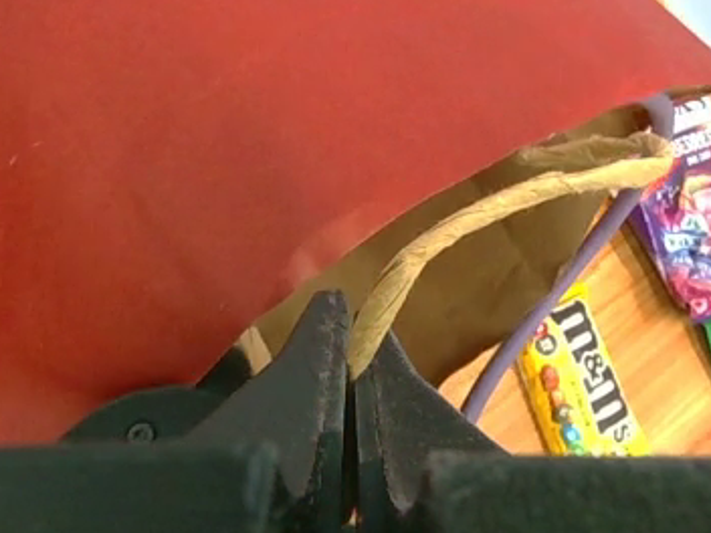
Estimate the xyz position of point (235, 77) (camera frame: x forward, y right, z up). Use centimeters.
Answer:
(20.0, -3.1, 4.9)

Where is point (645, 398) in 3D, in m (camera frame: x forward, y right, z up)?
(0.469, 0.171, -0.078)

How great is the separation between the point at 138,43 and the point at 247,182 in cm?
5.2

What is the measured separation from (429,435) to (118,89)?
0.489 feet

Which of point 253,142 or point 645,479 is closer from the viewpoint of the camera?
point 645,479

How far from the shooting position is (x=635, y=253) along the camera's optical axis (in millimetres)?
493

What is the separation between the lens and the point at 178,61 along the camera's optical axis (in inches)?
8.00

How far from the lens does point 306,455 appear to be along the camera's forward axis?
0.257 ft

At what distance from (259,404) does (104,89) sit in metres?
0.136

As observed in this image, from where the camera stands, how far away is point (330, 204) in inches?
7.19

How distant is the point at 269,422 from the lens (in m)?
0.089

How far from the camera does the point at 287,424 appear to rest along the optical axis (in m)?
0.088

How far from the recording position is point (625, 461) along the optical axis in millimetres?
35

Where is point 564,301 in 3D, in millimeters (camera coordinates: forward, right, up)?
(455, 120, -20)

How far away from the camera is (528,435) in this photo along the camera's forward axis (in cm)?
43.3

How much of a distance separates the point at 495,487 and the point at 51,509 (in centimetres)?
1.9

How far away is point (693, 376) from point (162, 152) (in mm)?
400

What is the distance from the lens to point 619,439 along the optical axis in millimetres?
447

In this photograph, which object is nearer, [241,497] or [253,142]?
[241,497]

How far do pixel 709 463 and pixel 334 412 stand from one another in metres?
0.061

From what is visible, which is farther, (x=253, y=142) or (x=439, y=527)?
(x=253, y=142)
